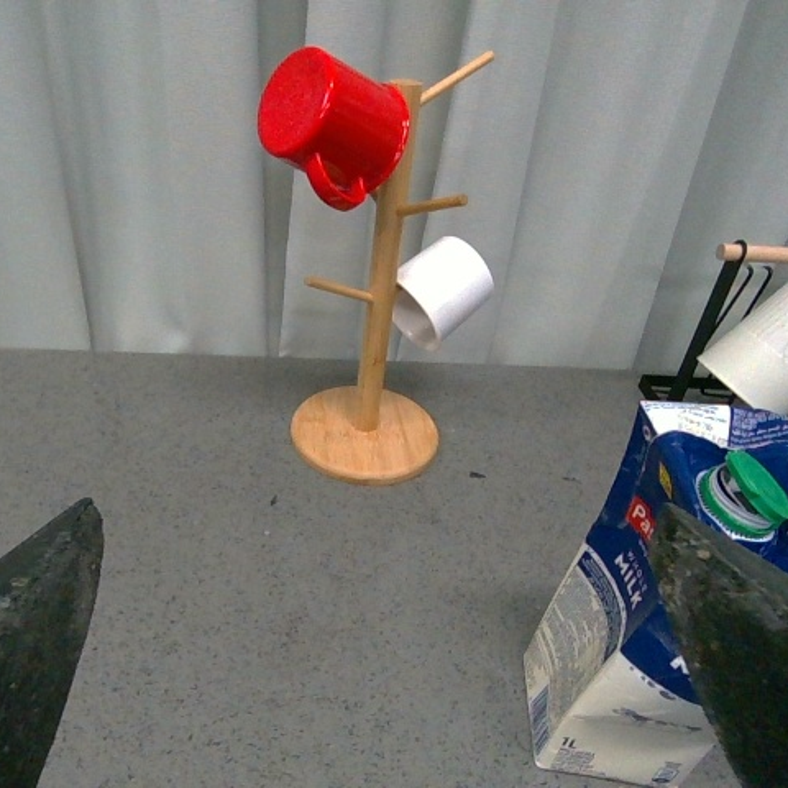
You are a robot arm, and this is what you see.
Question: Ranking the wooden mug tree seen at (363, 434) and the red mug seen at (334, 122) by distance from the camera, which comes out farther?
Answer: The wooden mug tree is further away.

